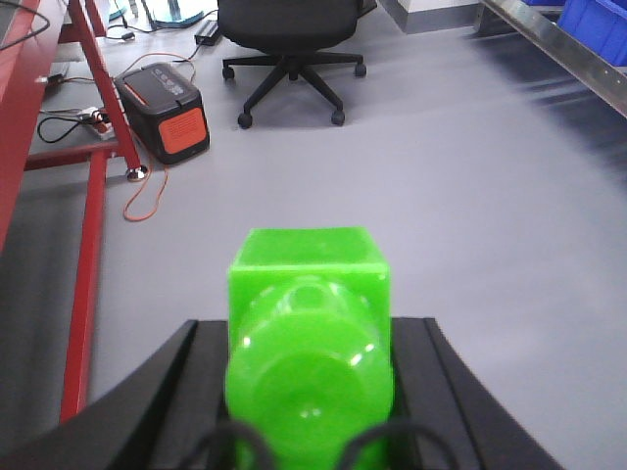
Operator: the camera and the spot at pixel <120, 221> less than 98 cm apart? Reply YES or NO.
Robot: NO
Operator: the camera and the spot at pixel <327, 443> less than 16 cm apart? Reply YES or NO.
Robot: YES
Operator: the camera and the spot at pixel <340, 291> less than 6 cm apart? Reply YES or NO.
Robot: NO
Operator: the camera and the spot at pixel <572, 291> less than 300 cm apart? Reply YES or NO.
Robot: YES
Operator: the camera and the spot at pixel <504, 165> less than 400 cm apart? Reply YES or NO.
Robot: YES
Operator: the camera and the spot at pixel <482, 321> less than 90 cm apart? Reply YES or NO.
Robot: NO
